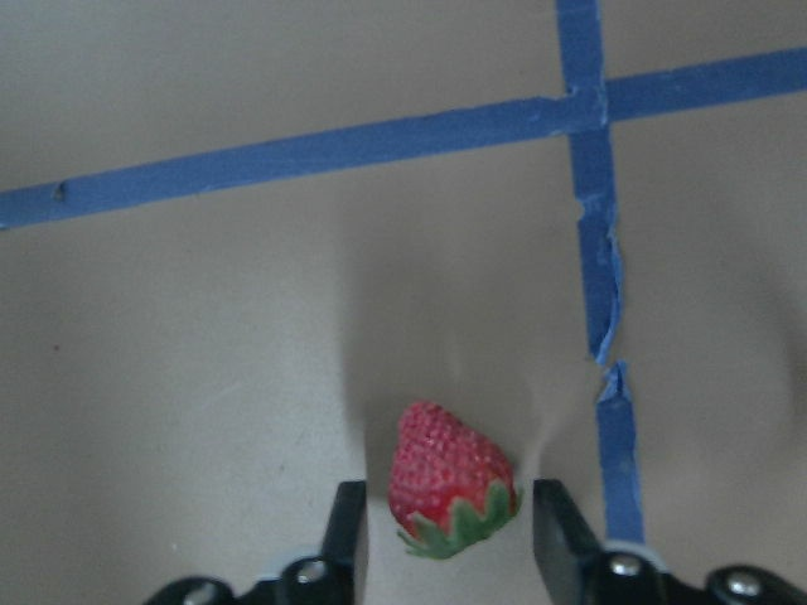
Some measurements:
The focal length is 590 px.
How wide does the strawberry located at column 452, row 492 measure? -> I'd estimate 3.0 cm.
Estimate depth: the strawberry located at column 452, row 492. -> 13.3 cm.
